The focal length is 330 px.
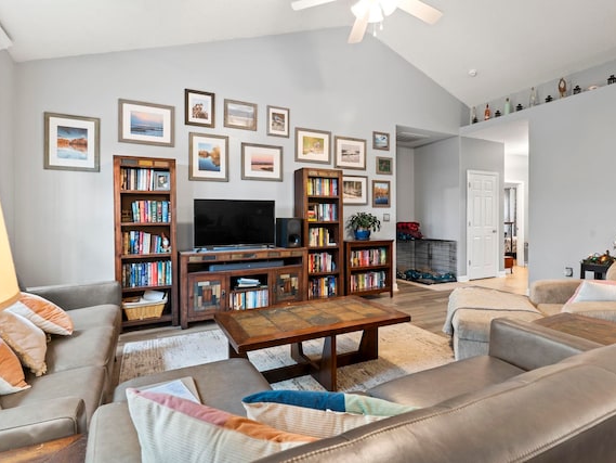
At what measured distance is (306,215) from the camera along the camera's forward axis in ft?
13.5

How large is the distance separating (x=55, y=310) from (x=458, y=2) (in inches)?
200

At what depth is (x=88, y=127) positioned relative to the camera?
3.42 meters

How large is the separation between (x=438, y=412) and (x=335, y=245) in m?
3.83

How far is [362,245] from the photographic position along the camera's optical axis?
461 cm

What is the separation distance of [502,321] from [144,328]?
3229 millimetres

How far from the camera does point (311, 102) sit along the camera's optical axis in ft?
14.8

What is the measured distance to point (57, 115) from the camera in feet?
10.9

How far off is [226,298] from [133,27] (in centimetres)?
285

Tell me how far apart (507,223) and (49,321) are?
8.79m

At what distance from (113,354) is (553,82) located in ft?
20.0

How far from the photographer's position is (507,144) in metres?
6.37

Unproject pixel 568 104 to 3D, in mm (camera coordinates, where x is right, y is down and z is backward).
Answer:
(3445, -1673, -4271)

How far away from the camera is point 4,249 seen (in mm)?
641

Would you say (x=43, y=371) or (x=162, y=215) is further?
(x=162, y=215)

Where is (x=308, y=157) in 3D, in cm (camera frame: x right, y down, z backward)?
(0, -102, -449)

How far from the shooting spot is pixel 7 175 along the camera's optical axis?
9.86 feet

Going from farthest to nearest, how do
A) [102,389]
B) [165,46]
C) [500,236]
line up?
[500,236], [165,46], [102,389]

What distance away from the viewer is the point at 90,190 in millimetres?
3461

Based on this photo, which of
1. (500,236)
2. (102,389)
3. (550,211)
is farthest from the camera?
(500,236)

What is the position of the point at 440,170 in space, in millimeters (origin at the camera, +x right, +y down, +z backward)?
(2538, -1166, -6236)

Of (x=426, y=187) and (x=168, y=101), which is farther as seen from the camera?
(x=426, y=187)

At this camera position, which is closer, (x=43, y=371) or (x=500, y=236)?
(x=43, y=371)
